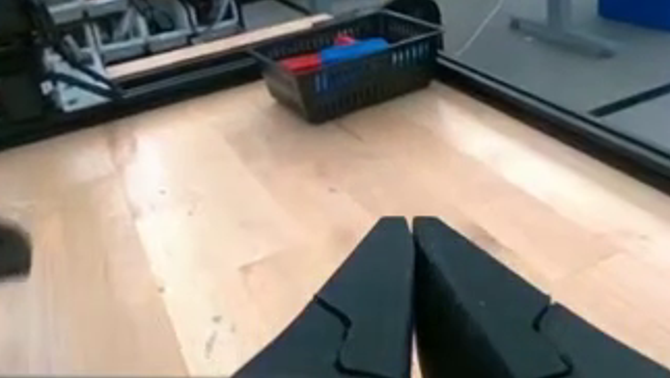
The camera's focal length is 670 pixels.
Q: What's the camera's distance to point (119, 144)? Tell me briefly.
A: Roughly 603 millimeters.
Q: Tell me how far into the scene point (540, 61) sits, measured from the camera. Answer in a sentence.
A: I'd estimate 2860 millimeters.
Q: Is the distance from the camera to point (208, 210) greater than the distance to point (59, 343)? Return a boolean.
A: true
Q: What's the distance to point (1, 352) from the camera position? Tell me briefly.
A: Roughly 373 millimeters.
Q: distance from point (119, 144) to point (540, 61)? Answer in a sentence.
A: It's about 2553 millimeters.
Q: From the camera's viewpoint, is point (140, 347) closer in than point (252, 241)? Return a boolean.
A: true
